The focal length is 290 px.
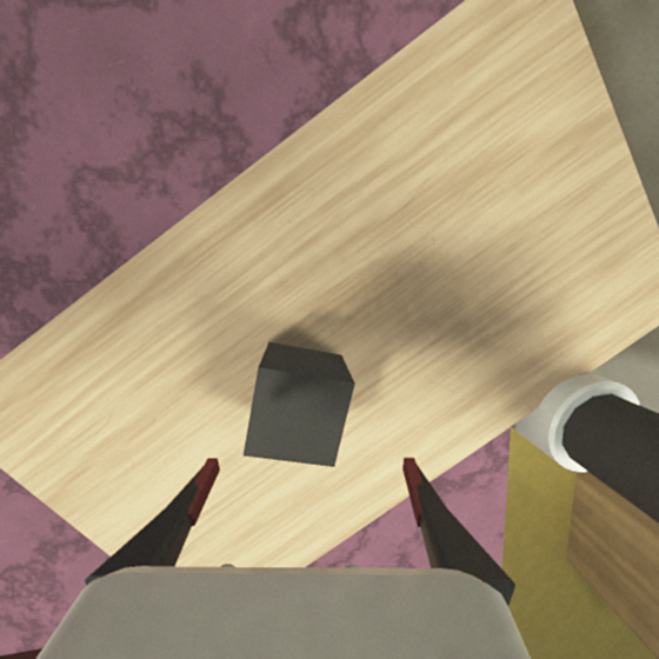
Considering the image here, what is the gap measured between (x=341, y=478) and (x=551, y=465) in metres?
1.44

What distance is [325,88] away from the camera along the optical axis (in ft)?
0.67

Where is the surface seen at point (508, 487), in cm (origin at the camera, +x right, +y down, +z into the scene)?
(77.3, 68.2, 126.4)

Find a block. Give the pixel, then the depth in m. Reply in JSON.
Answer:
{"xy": [299, 406], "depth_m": 0.185}

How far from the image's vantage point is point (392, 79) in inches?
8.07

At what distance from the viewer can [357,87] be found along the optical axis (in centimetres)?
20.4

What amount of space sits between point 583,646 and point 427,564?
2239 mm

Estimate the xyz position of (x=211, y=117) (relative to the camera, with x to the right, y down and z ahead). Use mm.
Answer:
(-81, -145, 200)

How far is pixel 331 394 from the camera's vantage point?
0.18 metres

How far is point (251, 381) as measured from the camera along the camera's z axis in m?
0.24

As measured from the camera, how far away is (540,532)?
133.6 cm

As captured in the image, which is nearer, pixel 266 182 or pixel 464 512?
pixel 266 182

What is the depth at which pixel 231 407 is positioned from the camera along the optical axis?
0.24 metres

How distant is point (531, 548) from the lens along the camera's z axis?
1.35 meters

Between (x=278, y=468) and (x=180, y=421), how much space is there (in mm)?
93

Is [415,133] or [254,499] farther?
[254,499]
